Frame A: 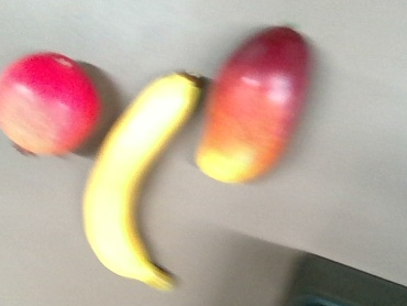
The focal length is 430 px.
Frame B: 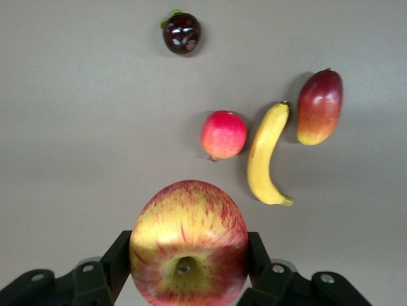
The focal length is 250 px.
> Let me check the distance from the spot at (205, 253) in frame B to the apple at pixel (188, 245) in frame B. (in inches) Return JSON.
{"value_in": 0.4}
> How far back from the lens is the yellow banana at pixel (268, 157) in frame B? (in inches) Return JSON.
{"value_in": 16.7}
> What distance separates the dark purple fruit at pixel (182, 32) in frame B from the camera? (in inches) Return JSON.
{"value_in": 14.6}
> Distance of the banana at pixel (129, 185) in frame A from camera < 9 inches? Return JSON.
{"value": false}
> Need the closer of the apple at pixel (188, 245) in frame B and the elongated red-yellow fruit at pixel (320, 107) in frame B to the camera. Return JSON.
{"value": "apple"}
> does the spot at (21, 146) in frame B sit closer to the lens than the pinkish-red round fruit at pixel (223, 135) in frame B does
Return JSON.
{"value": false}
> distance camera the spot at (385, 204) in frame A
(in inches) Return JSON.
{"value_in": 13.8}
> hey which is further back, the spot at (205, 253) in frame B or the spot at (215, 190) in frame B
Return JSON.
{"value": "spot at (215, 190) in frame B"}
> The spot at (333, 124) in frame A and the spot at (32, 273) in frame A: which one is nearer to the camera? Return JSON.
{"value": "spot at (333, 124) in frame A"}
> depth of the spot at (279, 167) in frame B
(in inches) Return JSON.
{"value_in": 18.3}
